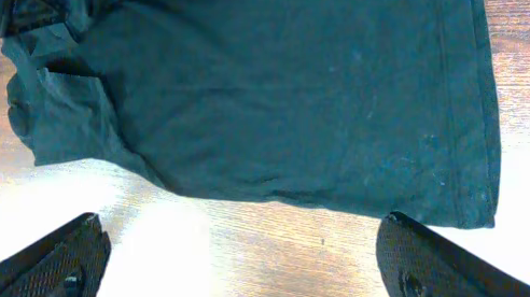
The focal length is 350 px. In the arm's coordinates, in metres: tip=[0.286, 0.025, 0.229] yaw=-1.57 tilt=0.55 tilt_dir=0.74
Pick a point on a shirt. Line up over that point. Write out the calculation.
Shirt: at (265, 62)
Where the gripper would land: (342, 136)
Gap right in the picture ≈ -0.074 m
Gap up in the picture ≈ 0.067 m
Picture right, in the arm's axes = (cos(yaw), sin(yaw)) = (cos(-1.57), sin(-1.57)) = (0.001, -1.000)
Picture up, in the arm's axes = (-sin(yaw), cos(yaw)) = (1.000, 0.001)
Move = gap right × picture right + gap up × picture up = -0.074 × (0.001, -1.000) + 0.067 × (1.000, 0.001) = (0.067, 0.074) m
Target = tip + move = (0.286, 0.025) + (0.067, 0.074) = (0.353, 0.099) m
Distance to move = √(0.067² + 0.074²) = 0.100 m
Lined up before moving (within 0.02 m)? 0.100 ≥ 0.02, so no
